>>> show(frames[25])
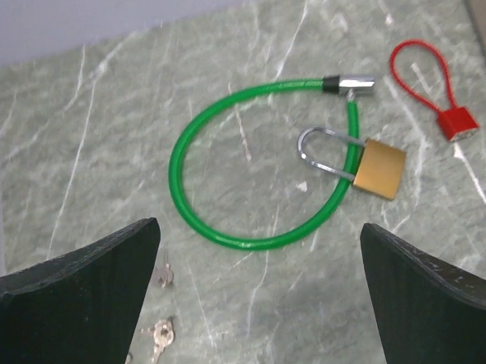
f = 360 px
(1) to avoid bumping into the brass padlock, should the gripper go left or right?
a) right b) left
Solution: b
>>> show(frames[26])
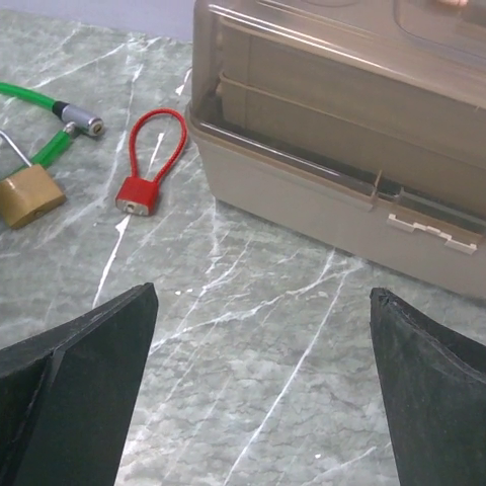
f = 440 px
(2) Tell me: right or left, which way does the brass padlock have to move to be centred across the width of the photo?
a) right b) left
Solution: a
